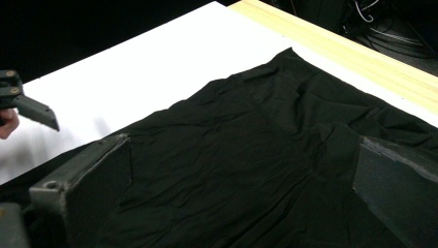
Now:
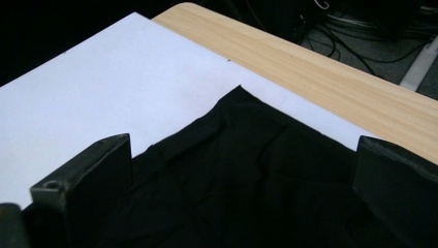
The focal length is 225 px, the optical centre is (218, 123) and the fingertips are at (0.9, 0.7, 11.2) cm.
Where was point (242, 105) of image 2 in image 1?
[291, 58]
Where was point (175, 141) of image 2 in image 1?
[248, 72]
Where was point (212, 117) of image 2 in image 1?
[271, 63]
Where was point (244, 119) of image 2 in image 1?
[291, 66]
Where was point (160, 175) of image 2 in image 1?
[238, 86]
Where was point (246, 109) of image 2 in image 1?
[293, 60]
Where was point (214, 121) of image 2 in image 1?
[272, 66]
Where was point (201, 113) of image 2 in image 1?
[264, 61]
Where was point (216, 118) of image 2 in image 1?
[273, 64]
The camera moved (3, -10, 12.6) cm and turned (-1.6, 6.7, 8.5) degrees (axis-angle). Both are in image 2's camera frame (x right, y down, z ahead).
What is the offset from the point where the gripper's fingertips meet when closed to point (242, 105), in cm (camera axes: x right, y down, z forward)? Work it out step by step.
Same point in image 1: (291, 58)
Lens distortion: small
Corrected for the turn = (291, 58) rotated by (1.6, -6.7, -8.5) degrees = (253, 45)
Shift in y = 45 − 105 = -60 px
Pixels from centre = 45 − 123 = -78 px
Depth = (focal length × move down − pixels from centre × move ahead) ÷ shift = (225 × (-10) − (-78) × 12.6) ÷ (-60) = (-2250 − (-982.8)) ÷ (-60) = -1267.2 ÷ (-60) = 21.1 cm
Right of the camera = (x − centre x) × depth ÷ focal length = (242 − 218) × 21.1 ÷ 225 = 2.3 cm
Down from the camera = (y − centre y) × depth ÷ focal length = (105 − 123) × 21.1 ÷ 225 = -1.7 cm
From the fingertips = (right, down, depth) − fingertips = (2.3, -1.7, 21.1) − (0.9, 0.7, 11.2) = (1.4, -2.4, 9.9) cm
Is that point where the fingertips would close? no
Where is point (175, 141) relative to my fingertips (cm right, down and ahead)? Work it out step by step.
Same point in image 1: (248, 72)
Lens distortion: small
Corrected for the turn = (248, 72) rotated by (1.6, -6.7, -8.5) degrees = (213, 64)
Shift in y = 64 − 141 = -77 px
Pixels from centre = 64 − 123 = -59 px
Depth = (focal length × move down − pixels from centre × move ahead) ÷ shift = (225 × (-10) − (-59) × 12.6) ÷ (-77) = (-2250 − (-743.4)) ÷ (-77) = -1506.6 ÷ (-77) = 19.6 cm
Right of the camera = (x − centre x) × depth ÷ focal length = (175 − 218) × 19.6 ÷ 225 = -3.7 cm
Down from the camera = (y − centre y) × depth ÷ focal length = (141 − 123) × 19.6 ÷ 225 = 1.6 cm
From the fingertips = (right, down, depth) − fingertips = (-3.7, 1.6, 19.6) − (0.9, 0.7, 11.2) = (-4.6, 0.9, 8.4) cm
Is that point where the fingertips would close? no
